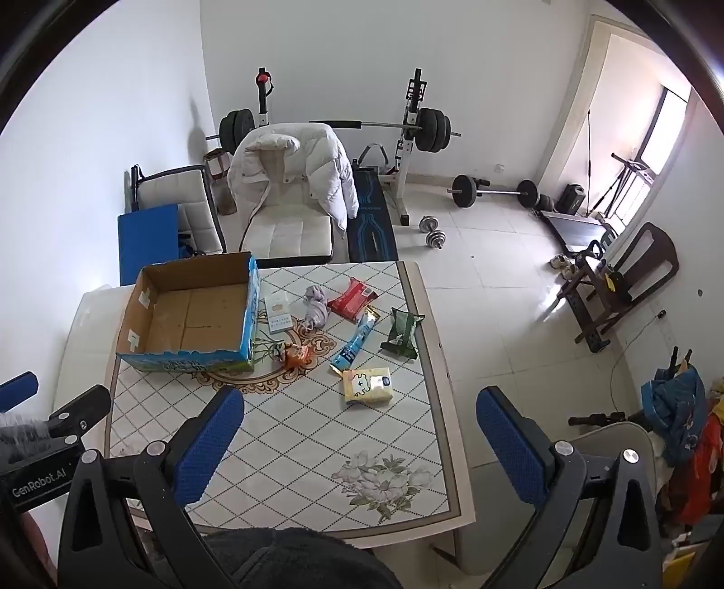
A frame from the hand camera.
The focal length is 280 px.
Does the surface at (x=358, y=374) sit beyond the 0.33 m mark from the camera? Reply YES or NO.
YES
Does the surface at (x=584, y=248) sit beyond the 0.88 m mark from the camera? Reply YES or NO.
YES
Does the surface at (x=172, y=481) sit beyond the 0.04 m mark from the camera? Reply YES or NO.
YES
Does the surface at (x=316, y=248) sit beyond the 0.5 m mark from the camera? Reply YES or NO.
YES
Does the surface at (x=340, y=369) sit beyond the 0.3 m mark from the camera? Reply YES or NO.
YES
Does the surface at (x=231, y=528) sit beyond the 0.2 m mark from the camera? Reply YES or NO.
YES
